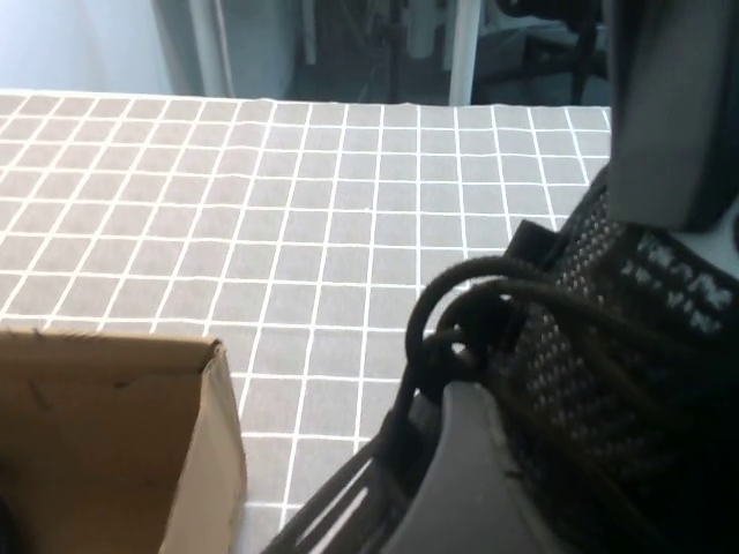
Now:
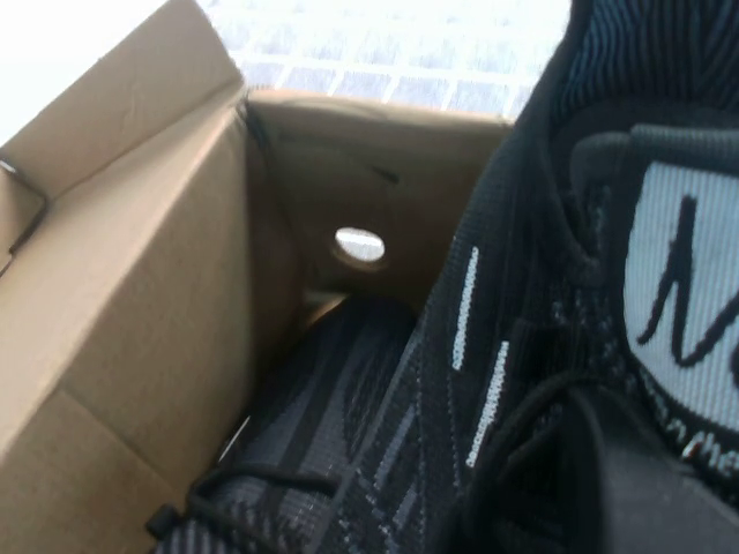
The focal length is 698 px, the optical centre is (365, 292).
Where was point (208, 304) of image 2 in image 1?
out of view
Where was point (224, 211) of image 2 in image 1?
out of view
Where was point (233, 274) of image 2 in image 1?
out of view
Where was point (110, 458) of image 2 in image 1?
out of view
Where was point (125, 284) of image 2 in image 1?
out of view
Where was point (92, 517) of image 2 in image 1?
out of view
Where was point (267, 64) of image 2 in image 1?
out of view
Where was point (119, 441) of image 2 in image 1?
out of view
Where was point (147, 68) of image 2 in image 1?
out of view
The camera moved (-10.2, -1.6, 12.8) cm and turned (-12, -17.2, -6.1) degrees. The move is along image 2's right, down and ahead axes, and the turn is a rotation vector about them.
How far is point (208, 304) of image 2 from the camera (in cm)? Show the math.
Same point in image 1: out of view, so can't triangulate
Estimated depth ~ 27.6 cm
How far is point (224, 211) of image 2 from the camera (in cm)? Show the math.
Same point in image 1: out of view, so can't triangulate
Estimated depth ~ 27.4 cm
